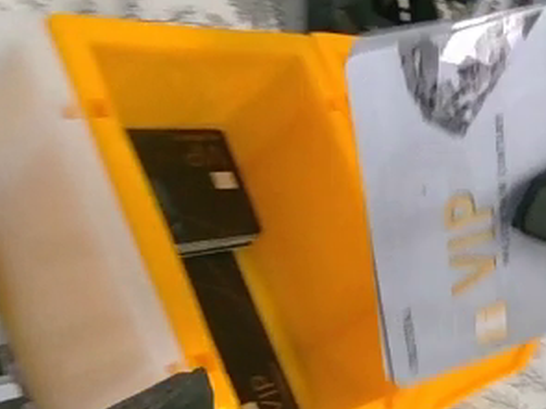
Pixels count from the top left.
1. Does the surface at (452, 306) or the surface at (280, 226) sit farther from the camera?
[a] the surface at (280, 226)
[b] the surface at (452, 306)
[a]
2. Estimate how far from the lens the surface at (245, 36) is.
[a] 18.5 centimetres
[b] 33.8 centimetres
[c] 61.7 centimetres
[b]
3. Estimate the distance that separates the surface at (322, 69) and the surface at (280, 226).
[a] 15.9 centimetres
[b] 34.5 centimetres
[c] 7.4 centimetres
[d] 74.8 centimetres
[c]
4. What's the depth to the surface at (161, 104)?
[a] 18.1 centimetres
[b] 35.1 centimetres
[b]
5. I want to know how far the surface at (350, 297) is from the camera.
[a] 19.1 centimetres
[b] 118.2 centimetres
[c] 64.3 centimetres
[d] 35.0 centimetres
[d]
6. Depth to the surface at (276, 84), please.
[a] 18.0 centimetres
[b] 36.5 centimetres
[b]
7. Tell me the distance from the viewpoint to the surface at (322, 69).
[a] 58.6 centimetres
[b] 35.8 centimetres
[b]
